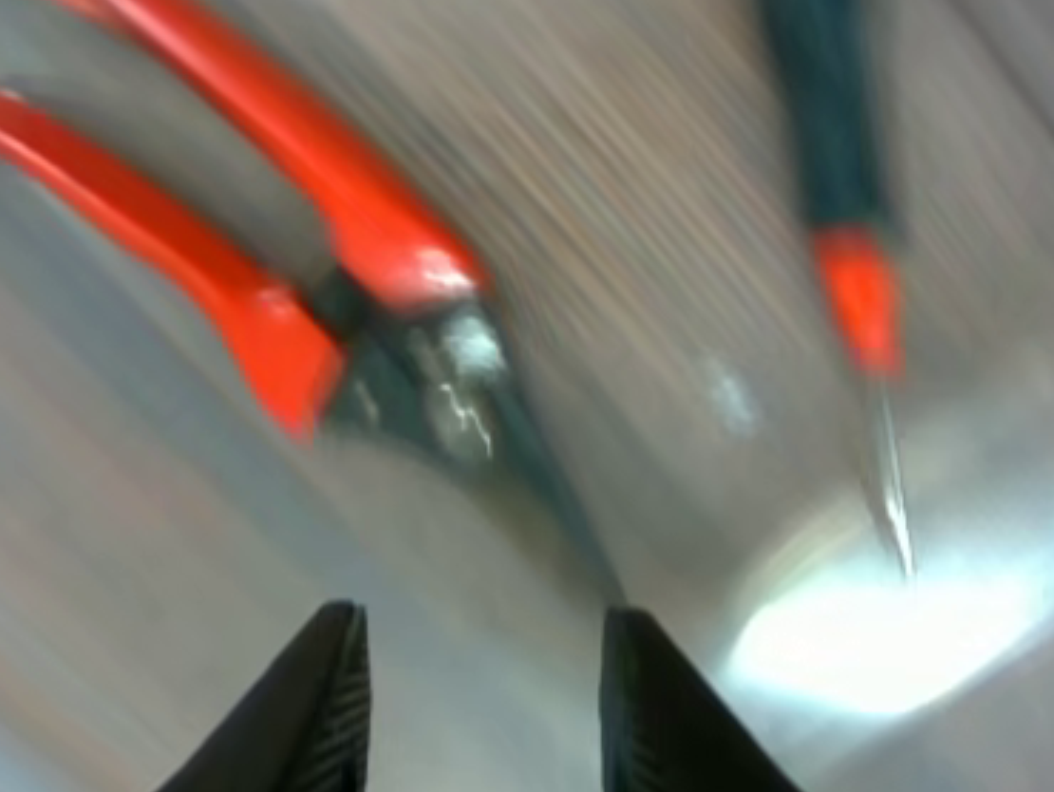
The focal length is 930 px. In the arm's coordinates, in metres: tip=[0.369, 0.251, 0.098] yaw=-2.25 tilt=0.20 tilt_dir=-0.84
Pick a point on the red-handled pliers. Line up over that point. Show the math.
Red-handled pliers: pixel (371, 354)
Going straight down, the gripper lands at: (474, 386)
Error right in the picture ≈ -0.020 m
Error up in the picture ≈ 0.007 m
Picture right, in the arm's axes = (cos(yaw), sin(yaw)) = (cos(-2.25), sin(-2.25)) = (-0.628, -0.778)
Picture up, in the arm's axes = (-sin(yaw), cos(yaw)) = (0.778, -0.628)
Move = error right * picture right + error up * picture up = -0.020 * (-0.628, -0.778) + 0.007 * (0.778, -0.628) = (0.018, 0.011) m
Target = tip + move = (0.369, 0.251) + (0.018, 0.011) = (0.387, 0.262) m
Distance to move = sqrt(0.018^2 + 0.011^2) = 0.021 m
Lined up before the move (within 0.02 m)? 0.021 >= 0.02, so no
